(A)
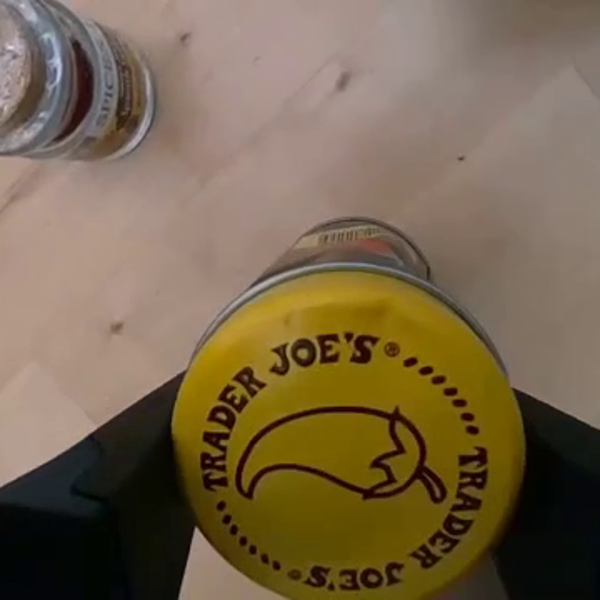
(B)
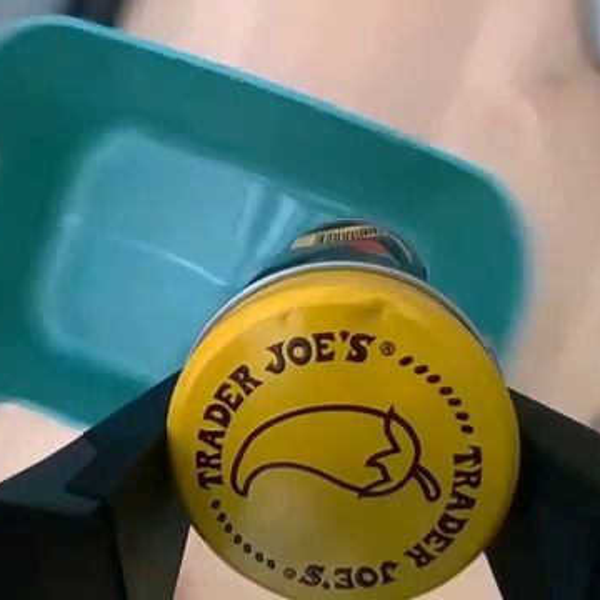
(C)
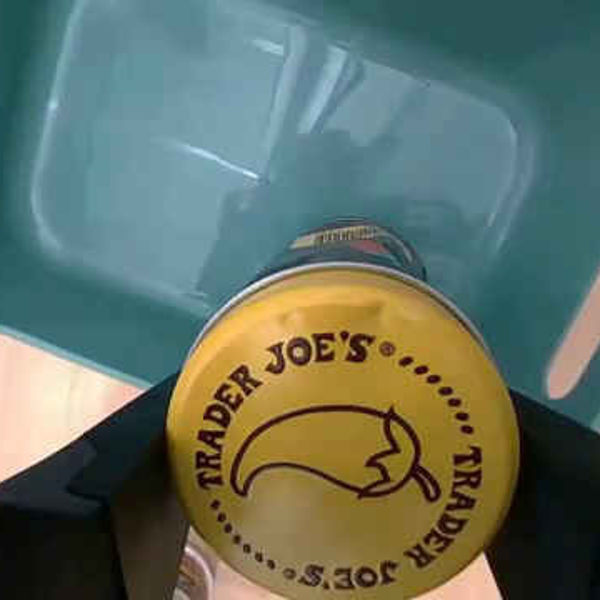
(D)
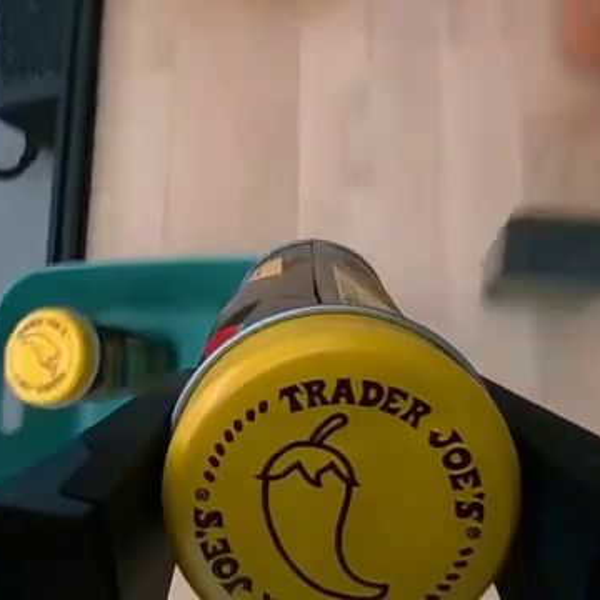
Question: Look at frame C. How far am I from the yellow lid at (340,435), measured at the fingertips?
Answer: 4.1 centimeters

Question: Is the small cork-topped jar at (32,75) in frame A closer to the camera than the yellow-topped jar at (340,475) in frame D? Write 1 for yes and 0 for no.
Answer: 0

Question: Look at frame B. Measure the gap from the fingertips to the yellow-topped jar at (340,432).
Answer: 4.2 centimeters

